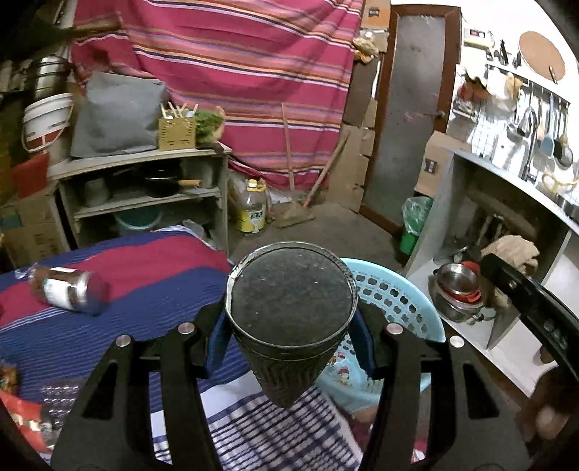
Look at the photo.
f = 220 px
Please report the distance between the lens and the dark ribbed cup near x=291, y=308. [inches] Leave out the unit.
3.4
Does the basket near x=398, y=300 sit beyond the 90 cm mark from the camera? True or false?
false
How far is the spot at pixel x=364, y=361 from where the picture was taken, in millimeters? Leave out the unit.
72
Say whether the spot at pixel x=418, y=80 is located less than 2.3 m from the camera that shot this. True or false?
true
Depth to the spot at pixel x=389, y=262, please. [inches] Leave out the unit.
51.2
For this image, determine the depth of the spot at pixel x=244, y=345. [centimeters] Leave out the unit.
8.5
